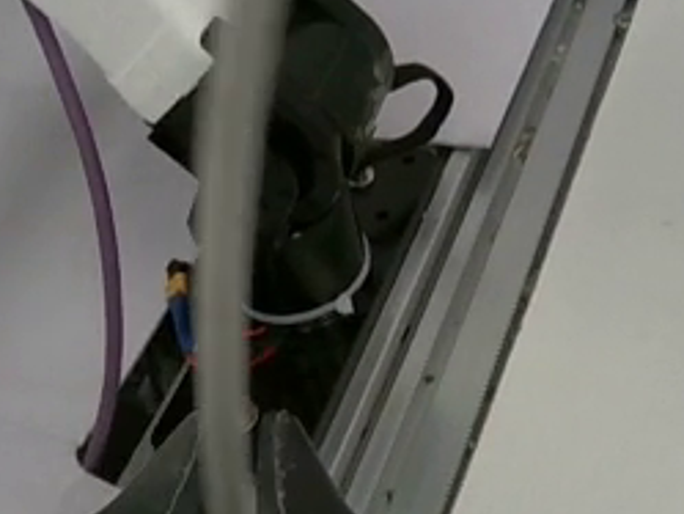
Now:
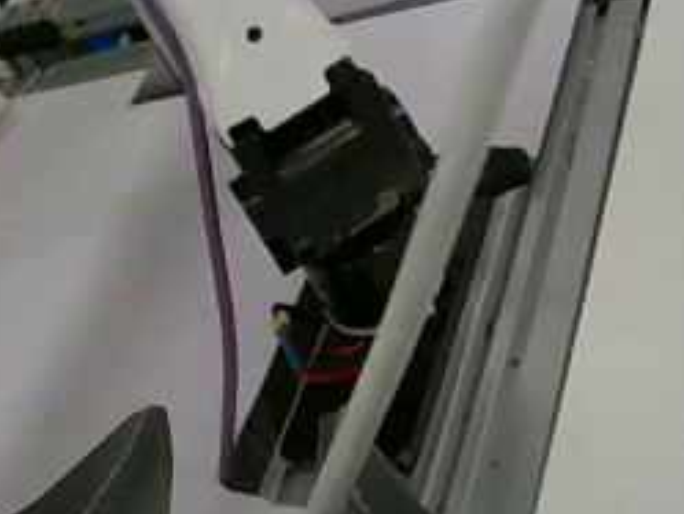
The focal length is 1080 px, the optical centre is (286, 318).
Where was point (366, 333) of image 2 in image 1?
[272, 321]
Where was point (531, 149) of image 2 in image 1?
[484, 141]
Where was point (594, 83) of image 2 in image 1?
[564, 73]
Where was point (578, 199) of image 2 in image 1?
[527, 204]
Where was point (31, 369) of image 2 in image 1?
out of view
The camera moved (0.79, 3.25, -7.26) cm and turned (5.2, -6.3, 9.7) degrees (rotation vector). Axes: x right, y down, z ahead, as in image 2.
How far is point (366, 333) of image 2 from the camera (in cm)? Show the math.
Same point in image 1: (272, 321)
Lens distortion: small
Corrected for the turn = (272, 321) rotated by (-5.2, 6.3, -9.7) degrees = (400, 411)
Parallax in y = 411 - 333 = 78 px
Pixels from centre = 411 - 318 = 93 px
Depth = (focal length * move down - pixels from centre * move ahead) / parallax = (1080 * 3.25 - 93 * (-7.26)) / 78 = (3510 - (-675.18)) / 78 = 4185.18 / 78 = 53.7 cm
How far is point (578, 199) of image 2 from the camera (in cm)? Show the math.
Same point in image 1: (527, 204)
Lens distortion: small
Corrected for the turn = (527, 204) rotated by (-5.2, 6.3, -9.7) degrees = (637, 250)
Parallax in x = 637 - 578 = 59 px
Pixels from centre = 637 - 286 = 351 px
Depth = (focal length * move right - pixels from centre * move ahead) / parallax = (1080 * 0.79 - 351 * (-7.26)) / 59 = (853.2 - (-2548.26)) / 59 = 3401.46 / 59 = 57.7 cm
